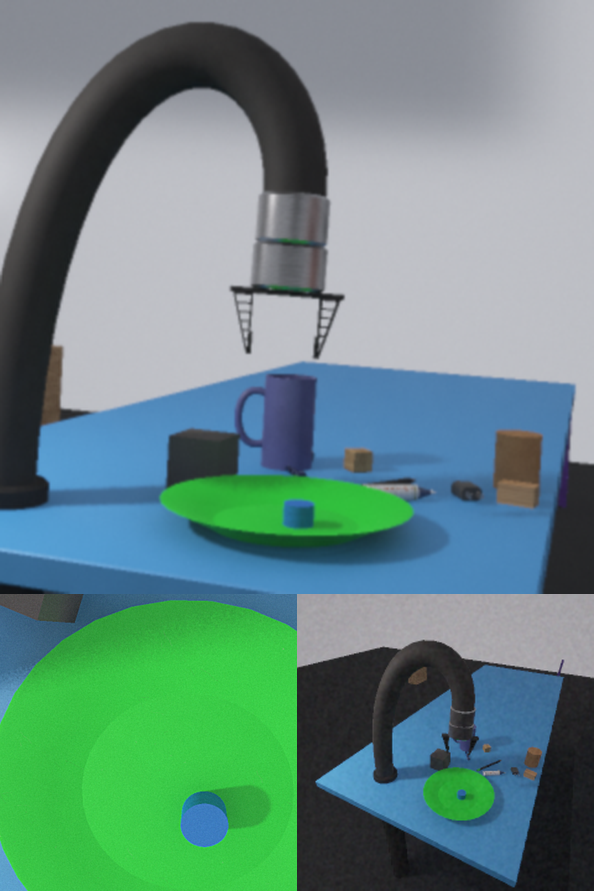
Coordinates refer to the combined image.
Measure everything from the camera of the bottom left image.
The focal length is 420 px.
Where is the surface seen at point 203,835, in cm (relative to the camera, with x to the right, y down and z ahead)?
(3.5, 5.8, 25.6)

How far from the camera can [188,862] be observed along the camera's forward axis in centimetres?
28.5

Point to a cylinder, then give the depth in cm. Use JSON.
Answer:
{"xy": [204, 819], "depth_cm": 25.3}

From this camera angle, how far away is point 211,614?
22.5 centimetres

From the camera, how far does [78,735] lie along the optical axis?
267mm

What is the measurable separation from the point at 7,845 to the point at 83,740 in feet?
0.276

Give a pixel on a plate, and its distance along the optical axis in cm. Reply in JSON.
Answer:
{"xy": [169, 740], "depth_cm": 26.5}

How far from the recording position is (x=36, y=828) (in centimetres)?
27.9

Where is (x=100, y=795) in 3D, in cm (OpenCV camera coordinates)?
(-3.1, 3.5, 28.0)

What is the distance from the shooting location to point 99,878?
291 millimetres

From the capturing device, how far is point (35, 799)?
0.274 metres

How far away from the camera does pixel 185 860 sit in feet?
0.936

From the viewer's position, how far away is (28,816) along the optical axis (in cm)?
27.6

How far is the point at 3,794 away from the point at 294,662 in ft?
0.630
